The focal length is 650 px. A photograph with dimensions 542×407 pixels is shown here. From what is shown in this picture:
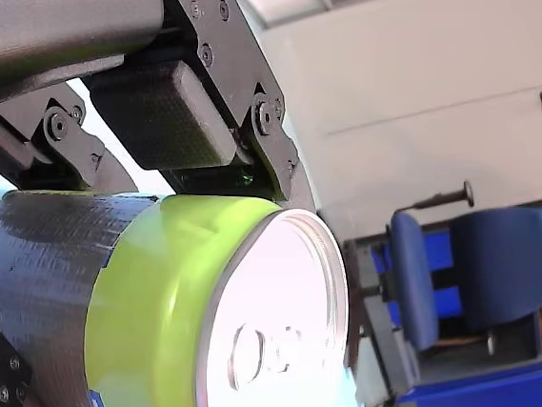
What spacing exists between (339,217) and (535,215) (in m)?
0.862

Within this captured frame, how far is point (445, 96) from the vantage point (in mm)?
2390

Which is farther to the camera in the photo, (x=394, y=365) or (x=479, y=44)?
(x=394, y=365)

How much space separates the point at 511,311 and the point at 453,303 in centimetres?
72.5

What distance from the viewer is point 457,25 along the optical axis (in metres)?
2.287

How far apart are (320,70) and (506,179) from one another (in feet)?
2.875

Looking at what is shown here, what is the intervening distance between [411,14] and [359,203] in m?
0.820

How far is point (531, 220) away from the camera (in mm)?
2235

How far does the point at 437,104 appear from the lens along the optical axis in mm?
2409

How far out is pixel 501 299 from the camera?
88.50 inches

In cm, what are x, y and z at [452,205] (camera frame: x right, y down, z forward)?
(76.2, 0.3, 258.0)

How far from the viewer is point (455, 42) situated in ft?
7.568

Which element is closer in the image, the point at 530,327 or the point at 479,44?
the point at 479,44

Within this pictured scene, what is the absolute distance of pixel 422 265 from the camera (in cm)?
217.2

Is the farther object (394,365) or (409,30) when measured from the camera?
(394,365)

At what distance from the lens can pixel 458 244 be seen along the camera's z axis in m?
2.346

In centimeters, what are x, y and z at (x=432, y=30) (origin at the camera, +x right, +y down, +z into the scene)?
(63.6, -67.2, 231.8)

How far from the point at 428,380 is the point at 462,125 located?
1.384 metres

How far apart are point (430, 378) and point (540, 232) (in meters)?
1.193

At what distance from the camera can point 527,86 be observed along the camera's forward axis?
2.287 metres

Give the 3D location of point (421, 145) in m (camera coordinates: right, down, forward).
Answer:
(0.602, -0.233, 2.486)
